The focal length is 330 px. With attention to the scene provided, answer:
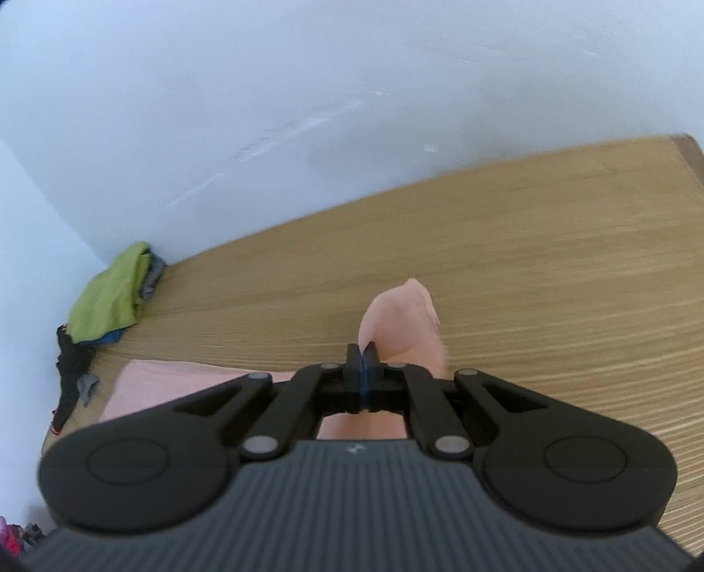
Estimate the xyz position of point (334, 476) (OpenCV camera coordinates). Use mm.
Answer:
(-4, 33, 53)

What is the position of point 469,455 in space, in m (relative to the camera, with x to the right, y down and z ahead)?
(0.022, 0.032, 0.057)

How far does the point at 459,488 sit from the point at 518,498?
0.038 ft

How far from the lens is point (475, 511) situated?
4.5 centimetres

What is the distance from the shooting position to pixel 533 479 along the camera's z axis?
48 mm

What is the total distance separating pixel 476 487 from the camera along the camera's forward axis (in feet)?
0.16

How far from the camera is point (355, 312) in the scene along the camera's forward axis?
0.36 metres

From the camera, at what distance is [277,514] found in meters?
0.04

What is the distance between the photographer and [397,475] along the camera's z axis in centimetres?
5.4

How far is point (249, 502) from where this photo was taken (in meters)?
0.05

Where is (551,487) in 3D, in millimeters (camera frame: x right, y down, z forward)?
(36, 36, 45)

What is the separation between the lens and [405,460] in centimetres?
5.8

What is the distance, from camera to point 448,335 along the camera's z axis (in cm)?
28.2
